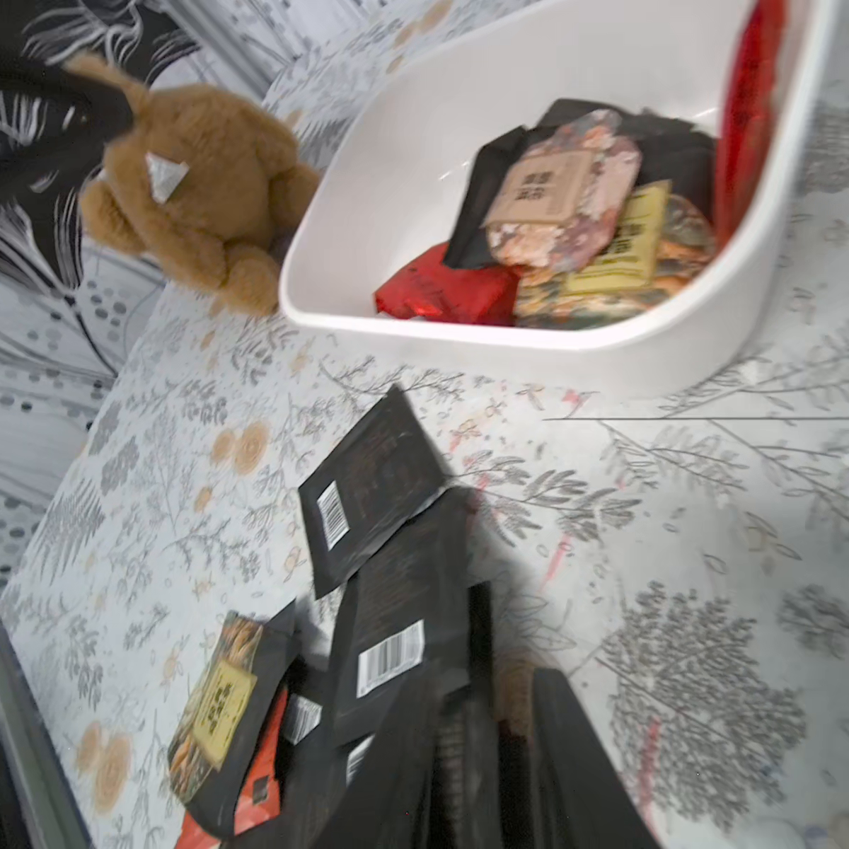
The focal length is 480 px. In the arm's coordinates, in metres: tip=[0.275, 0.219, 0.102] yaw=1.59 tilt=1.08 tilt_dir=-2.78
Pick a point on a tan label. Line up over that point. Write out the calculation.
Tan label: pixel (542, 184)
Where the gripper would land: (621, 705)
Gap right in the picture ≈ 0.007 m (measured parallel to the ground, though from here the point appears left of the landing spot)
Gap up in the picture ≈ 0.191 m
Picture right, in the arm's axes = (cos(yaw), sin(yaw)) = (cos(1.59), sin(1.59)) = (-0.019, 1.000)
Picture up, in the arm's axes = (-sin(yaw), cos(yaw)) = (-1.000, -0.019)
Move = gap right · picture right + gap up · picture up = 0.007 · (-0.019, 1.000) + 0.191 · (-1.000, -0.019) = (-0.191, 0.003) m
Target = tip + move = (0.275, 0.219) + (-0.191, 0.003) = (0.084, 0.222) m
Distance to move = √((-0.191)² + 0.003²) = 0.191 m
Lined up already (within 0.02 m)? 0.191 ≥ 0.02, so no
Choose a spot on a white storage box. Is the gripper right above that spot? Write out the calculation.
White storage box: pixel (637, 54)
Where the gripper would land: (621, 705)
Gap right in the picture ≈ 0.058 m
Gap up in the picture ≈ 0.242 m
Picture right, in the arm's axes = (cos(yaw), sin(yaw)) = (cos(1.59), sin(1.59)) = (-0.019, 1.000)
Picture up, in the arm's axes = (-sin(yaw), cos(yaw)) = (-1.000, -0.019)
Move = gap right · picture right + gap up · picture up = 0.058 · (-0.019, 1.000) + 0.242 · (-1.000, -0.019) = (-0.243, 0.053) m
Target = tip + move = (0.275, 0.219) + (-0.243, 0.053) = (0.032, 0.272) m
Distance to move = √((-0.243)² + 0.053²) = 0.249 m
Lined up (within 0.02 m)? 0.249 ≥ 0.02, so no
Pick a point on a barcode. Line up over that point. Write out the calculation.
Barcode: pixel (396, 652)
Where the gripper would land: (621, 705)
Gap right in the picture ≈ -0.078 m
Gap up in the picture ≈ 0.016 m
Picture right, in the arm's axes = (cos(yaw), sin(yaw)) = (cos(1.59), sin(1.59)) = (-0.019, 1.000)
Picture up, in the arm's axes = (-sin(yaw), cos(yaw)) = (-1.000, -0.019)
Move = gap right · picture right + gap up · picture up = -0.078 · (-0.019, 1.000) + 0.016 · (-1.000, -0.019) = (-0.015, -0.078) m
Target = tip + move = (0.275, 0.219) + (-0.015, -0.078) = (0.260, 0.141) m
Distance to move = √((-0.015)² + (-0.078)²) = 0.079 m
Lined up already (within 0.02 m)? 0.079 ≥ 0.02, so no
